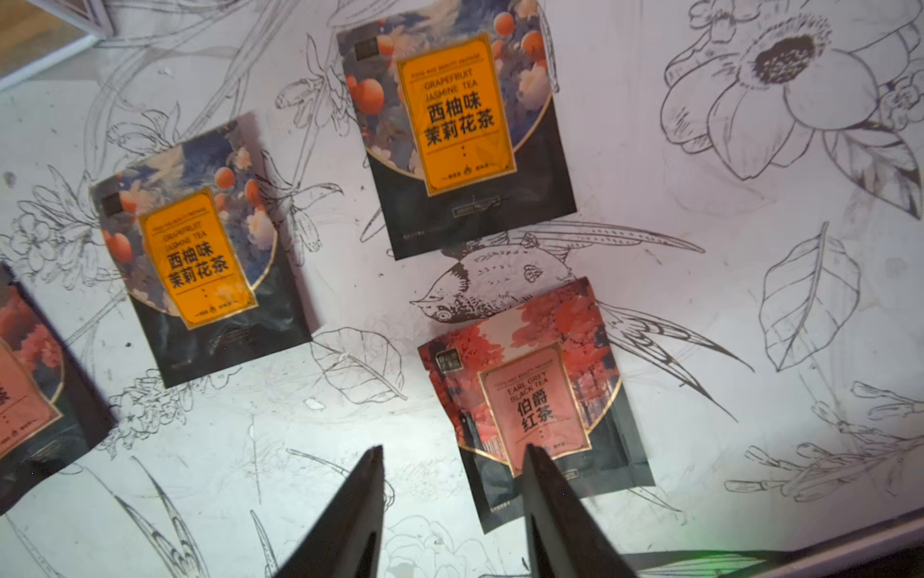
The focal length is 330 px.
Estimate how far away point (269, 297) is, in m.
0.144
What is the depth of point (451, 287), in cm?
14.4
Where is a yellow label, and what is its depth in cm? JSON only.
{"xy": [450, 87], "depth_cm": 13.1}
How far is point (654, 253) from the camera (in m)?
0.139
